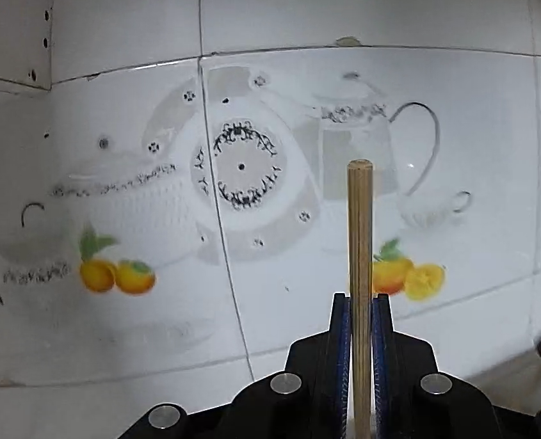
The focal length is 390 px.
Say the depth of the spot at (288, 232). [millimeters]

about 320 mm

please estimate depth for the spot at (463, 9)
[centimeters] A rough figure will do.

about 30 cm

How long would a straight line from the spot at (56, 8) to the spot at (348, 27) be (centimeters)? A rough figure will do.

about 24 cm

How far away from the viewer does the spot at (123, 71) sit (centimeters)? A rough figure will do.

about 27 cm

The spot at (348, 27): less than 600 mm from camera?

yep

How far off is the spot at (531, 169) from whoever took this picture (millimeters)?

about 346 mm

